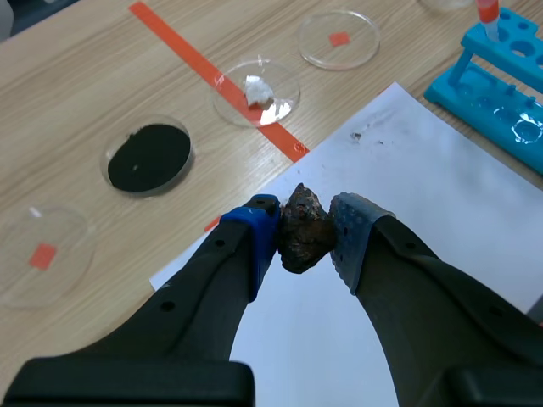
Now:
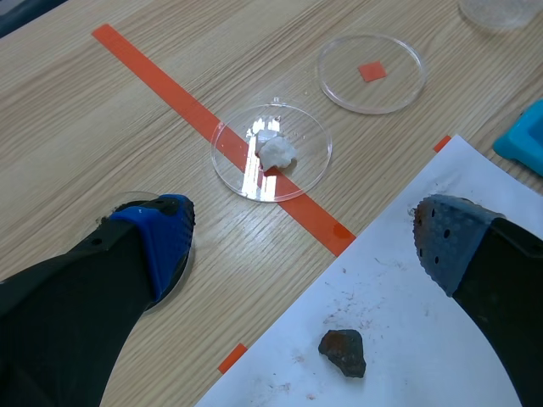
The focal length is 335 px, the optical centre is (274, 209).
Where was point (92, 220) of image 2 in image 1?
[124, 135]
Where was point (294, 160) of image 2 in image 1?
[271, 99]
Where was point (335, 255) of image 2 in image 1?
[293, 162]
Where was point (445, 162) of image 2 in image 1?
[384, 103]
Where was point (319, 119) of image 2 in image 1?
[294, 72]
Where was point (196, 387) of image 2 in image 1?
[188, 240]
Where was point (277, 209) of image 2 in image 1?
[256, 131]
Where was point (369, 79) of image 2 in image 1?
[336, 44]
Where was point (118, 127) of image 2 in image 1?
[145, 75]
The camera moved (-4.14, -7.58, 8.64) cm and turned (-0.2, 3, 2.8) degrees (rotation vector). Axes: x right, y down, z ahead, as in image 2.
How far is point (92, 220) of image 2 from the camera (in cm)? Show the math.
Same point in image 1: (124, 135)
Lens distortion: small
With the camera's turn undone = (124, 135) rotated by (0.2, -3, -2.8) degrees = (99, 140)
Disparity in y = 140 - 220 = -80 px
Pixels from centre = 140 - 209 = -69 px
Depth = (focal length × move down - pixels from centre × move ahead) / disparity = (335 × (-7.58) - (-69) × 8.64) / (-80) = (-2539.3 - (-596.16)) / (-80) = -1943.14 / (-80) = 24.3 cm
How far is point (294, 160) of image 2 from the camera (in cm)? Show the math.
Same point in image 1: (271, 99)
Lens distortion: small
With the camera's turn undone = (271, 99) rotated by (0.2, -3, -2.8) degrees = (248, 98)
Disparity in y = 98 - 160 = -62 px
Pixels from centre = 98 - 209 = -111 px
Depth = (focal length × move down - pixels from centre × move ahead) / disparity = (335 × (-7.58) - (-111) × 8.64) / (-62) = (-2539.3 - (-959.04)) / (-62) = -1580.26 / (-62) = 25.5 cm
